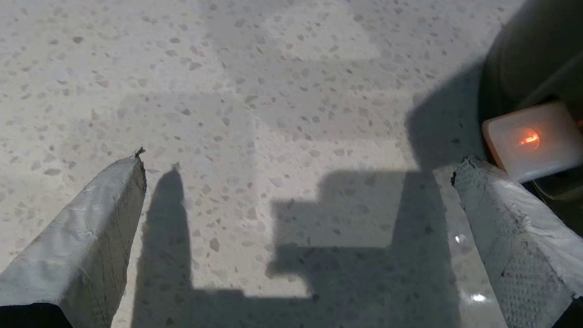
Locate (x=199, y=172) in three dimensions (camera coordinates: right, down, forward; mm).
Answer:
(-34, 3, 150)

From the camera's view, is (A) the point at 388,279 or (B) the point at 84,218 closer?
(B) the point at 84,218

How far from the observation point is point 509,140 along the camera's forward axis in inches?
4.43

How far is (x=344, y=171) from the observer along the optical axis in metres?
0.15

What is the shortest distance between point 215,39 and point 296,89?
0.134ft

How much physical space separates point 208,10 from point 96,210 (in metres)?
0.11

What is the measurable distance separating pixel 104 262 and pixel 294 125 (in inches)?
3.54

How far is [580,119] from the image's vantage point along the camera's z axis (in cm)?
10.9

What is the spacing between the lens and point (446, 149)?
15.8cm

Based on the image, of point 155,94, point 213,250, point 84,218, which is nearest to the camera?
point 84,218

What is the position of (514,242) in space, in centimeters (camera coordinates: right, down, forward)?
(5.1, 1.8, 9.6)

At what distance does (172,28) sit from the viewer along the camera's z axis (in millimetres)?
174

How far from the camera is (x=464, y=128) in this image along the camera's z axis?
0.16 meters

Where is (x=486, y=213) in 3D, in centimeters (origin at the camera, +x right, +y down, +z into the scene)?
(5.1, 1.3, 10.9)

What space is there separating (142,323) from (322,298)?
0.197 feet

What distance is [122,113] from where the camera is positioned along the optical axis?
0.16 m

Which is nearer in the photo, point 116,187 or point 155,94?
point 116,187

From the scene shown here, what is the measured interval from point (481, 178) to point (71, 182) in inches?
5.34

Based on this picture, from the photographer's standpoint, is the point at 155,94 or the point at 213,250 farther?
the point at 155,94

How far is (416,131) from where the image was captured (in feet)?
0.53

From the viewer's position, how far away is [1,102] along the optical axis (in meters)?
0.16

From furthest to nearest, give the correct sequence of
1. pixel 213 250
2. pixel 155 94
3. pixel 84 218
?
pixel 155 94 → pixel 213 250 → pixel 84 218

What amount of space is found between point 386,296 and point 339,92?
7.9 cm
